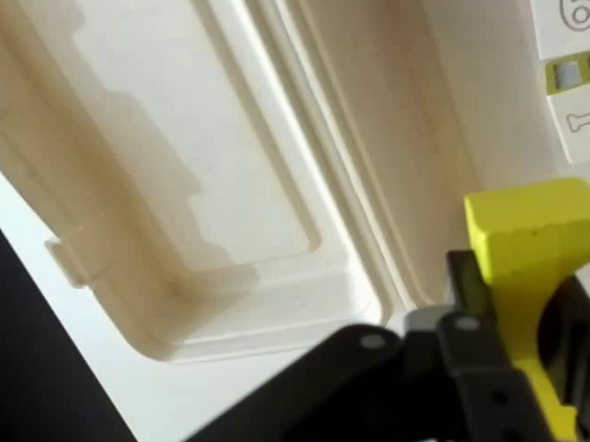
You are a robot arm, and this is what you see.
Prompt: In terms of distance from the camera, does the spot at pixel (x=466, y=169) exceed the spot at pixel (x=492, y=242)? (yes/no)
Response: Yes

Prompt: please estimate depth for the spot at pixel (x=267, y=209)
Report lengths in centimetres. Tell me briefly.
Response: It's 31.7 cm away.

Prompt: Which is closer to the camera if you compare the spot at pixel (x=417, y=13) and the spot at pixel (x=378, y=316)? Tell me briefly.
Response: Going with the spot at pixel (x=417, y=13).

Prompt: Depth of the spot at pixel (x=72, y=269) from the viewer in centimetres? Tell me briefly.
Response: 32.9 cm or so.

